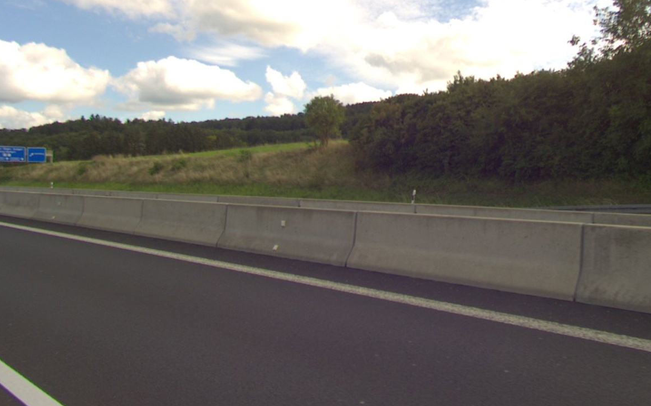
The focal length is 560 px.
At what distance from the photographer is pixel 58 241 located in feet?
41.9

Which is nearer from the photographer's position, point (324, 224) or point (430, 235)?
point (430, 235)

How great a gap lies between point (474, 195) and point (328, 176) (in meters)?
12.2

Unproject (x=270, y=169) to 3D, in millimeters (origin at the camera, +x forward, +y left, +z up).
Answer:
(44366, 4173, 2597)

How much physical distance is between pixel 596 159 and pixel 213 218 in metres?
20.3

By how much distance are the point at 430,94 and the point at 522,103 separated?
8437 mm

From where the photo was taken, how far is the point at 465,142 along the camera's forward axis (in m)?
31.2

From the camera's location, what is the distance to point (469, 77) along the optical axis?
118 ft

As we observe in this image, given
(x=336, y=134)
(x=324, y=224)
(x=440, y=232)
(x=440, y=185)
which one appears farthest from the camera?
(x=336, y=134)

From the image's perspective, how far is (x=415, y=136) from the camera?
33813mm

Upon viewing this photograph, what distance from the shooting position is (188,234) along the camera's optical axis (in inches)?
461

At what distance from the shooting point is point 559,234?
6.09 m

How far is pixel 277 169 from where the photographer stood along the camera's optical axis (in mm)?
43892

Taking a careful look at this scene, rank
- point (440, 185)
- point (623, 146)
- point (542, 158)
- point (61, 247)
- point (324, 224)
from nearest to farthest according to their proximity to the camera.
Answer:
point (324, 224) → point (61, 247) → point (623, 146) → point (542, 158) → point (440, 185)

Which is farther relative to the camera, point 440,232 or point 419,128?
point 419,128

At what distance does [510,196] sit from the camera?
89.6 ft

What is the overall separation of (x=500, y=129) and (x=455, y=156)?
423 centimetres

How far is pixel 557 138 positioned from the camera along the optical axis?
26.6 meters

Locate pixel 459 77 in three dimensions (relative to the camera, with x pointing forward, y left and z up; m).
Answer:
(36.06, -9.01, 8.17)

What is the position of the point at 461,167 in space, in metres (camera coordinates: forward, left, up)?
(30.58, -7.66, 1.93)

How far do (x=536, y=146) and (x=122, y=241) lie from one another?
21.4 meters

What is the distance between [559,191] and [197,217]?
19.8 metres

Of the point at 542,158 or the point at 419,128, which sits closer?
the point at 542,158
